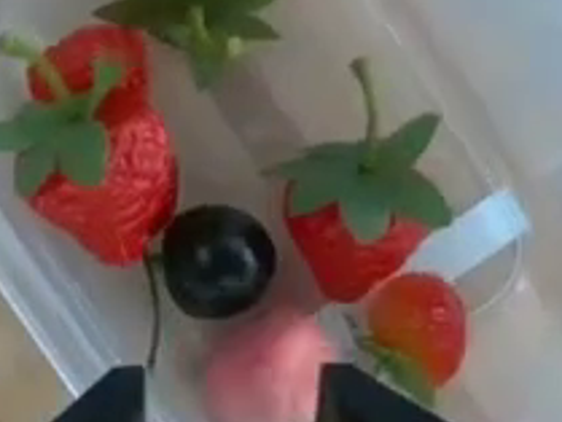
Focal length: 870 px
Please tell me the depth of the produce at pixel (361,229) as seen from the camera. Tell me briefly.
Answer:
7.4 inches from the camera.
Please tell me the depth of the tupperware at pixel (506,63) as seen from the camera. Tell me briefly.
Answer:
8.9 inches from the camera.
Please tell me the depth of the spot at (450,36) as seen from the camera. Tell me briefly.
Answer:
8.8 inches from the camera.
